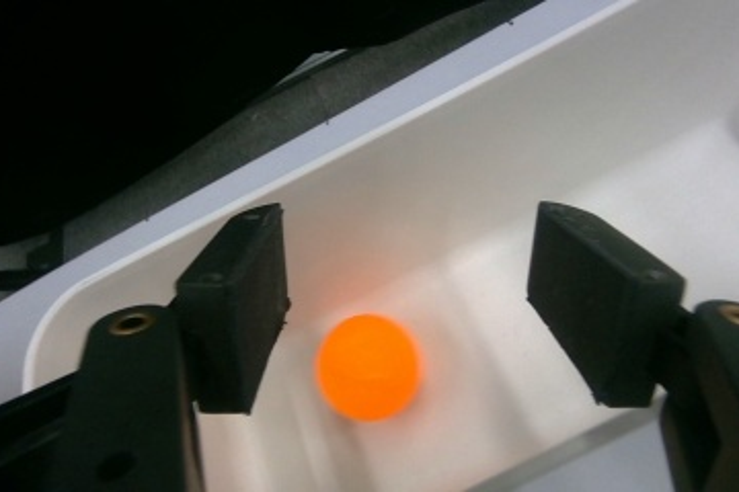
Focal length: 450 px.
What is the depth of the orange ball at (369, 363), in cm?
17.7
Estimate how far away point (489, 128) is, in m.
0.147
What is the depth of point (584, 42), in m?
0.131
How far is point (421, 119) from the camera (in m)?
0.132
